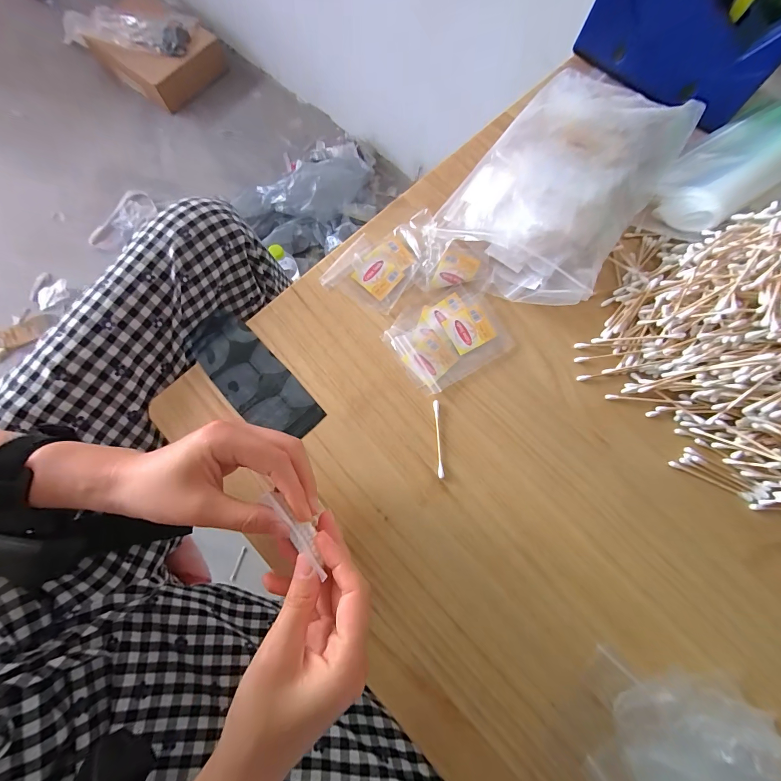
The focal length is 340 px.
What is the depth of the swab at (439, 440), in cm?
31.5
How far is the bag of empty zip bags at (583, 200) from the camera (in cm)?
35.4
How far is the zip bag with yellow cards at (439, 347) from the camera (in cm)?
33.7
